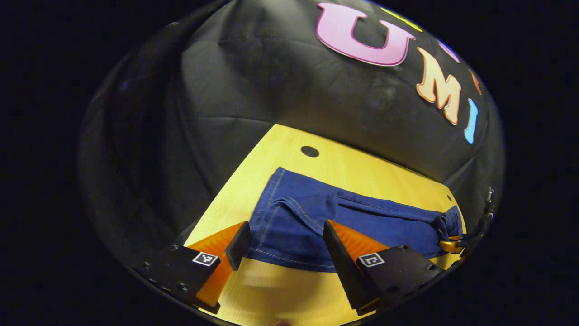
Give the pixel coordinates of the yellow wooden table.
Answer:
(289, 290)

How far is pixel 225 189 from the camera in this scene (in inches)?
9.28

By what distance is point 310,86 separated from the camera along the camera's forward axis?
379mm

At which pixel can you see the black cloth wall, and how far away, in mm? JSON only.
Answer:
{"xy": [271, 81], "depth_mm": 393}

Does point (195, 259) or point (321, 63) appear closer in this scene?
point (195, 259)

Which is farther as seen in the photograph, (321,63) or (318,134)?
(318,134)

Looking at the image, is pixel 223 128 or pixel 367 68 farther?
pixel 223 128

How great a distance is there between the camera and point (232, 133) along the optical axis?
521 mm

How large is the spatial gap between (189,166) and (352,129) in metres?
0.645

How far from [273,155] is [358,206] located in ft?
0.775

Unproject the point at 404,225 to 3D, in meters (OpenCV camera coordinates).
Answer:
(0.259, 0.152, 0.222)

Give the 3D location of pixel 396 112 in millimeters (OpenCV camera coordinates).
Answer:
(345, -198, 340)

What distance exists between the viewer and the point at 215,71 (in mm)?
349

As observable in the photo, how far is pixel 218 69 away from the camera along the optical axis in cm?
34.8

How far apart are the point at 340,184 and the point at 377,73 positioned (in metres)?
0.384

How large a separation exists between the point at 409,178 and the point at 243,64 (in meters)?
0.772

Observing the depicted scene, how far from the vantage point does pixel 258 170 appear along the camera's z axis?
0.299 meters

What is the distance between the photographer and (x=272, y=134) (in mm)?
446

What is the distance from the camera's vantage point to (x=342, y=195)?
0.268 meters
